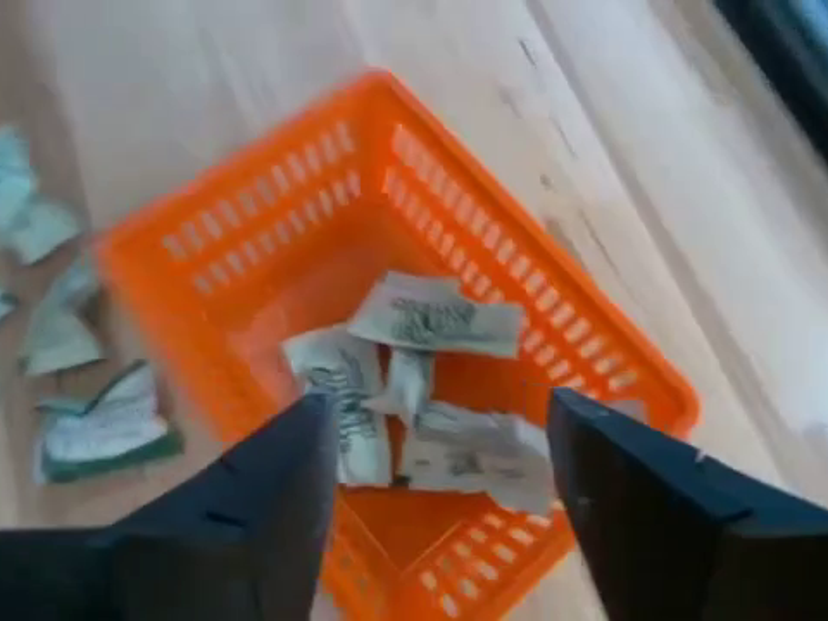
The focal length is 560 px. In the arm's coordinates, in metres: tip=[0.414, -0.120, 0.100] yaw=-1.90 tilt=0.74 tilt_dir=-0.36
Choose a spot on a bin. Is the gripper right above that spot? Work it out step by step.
Bin: pixel (406, 125)
Where the gripper would land: (414, 466)
Gap right in the image ≈ -0.006 m
Gap up in the image ≈ 0.112 m
Image right, in the arm's axes = (cos(yaw), sin(yaw)) = (cos(-1.90), sin(-1.90)) = (-0.323, -0.946)
Image up, in the arm's axes = (-sin(yaw), cos(yaw)) = (0.946, -0.323)
Move = gap right × image right + gap up × image up = -0.006 × (-0.323, -0.946) + 0.112 × (0.946, -0.323) = (0.108, -0.030) m
New position = tip + move = (0.414, -0.120) + (0.108, -0.030) = (0.522, -0.150) m
Distance to move = √(0.108² + (-0.030)²) = 0.112 m
Lined up (within 0.02 m)? 0.112 ≥ 0.02, so no
